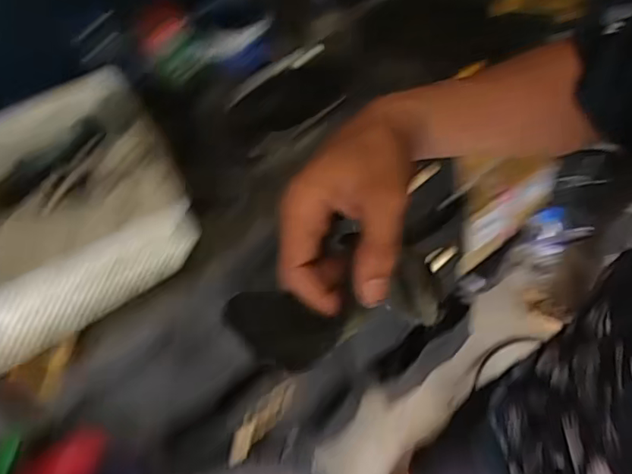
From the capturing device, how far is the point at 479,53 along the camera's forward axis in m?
0.855

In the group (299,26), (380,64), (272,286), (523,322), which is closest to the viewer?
(272,286)

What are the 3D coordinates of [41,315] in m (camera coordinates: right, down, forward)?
(-0.280, 0.078, 0.635)

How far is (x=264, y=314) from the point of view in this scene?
0.480 metres

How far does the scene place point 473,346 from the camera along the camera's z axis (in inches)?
55.71

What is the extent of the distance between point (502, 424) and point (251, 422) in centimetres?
46.0

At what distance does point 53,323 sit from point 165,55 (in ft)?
1.434

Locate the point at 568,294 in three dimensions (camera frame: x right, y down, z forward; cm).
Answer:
(68.0, 15.4, 142.6)

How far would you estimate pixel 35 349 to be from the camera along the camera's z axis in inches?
25.53

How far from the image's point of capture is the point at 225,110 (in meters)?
0.874

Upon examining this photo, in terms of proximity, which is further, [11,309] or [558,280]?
[558,280]

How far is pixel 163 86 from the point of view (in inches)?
32.70

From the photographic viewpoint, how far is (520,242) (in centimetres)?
142.2

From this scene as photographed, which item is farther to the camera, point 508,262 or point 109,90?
point 508,262

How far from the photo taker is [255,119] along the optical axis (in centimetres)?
88.6

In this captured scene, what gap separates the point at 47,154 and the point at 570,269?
49.12 inches

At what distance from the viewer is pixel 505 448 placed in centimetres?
59.6

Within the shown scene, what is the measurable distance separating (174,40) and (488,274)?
98.2 cm

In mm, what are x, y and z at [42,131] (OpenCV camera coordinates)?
(-357, -144, 786)

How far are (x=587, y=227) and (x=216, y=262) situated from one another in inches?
44.91

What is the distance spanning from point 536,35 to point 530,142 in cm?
53.2

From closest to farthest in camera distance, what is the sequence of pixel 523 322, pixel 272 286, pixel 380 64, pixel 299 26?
pixel 272 286, pixel 380 64, pixel 299 26, pixel 523 322

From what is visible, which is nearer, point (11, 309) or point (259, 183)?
point (11, 309)
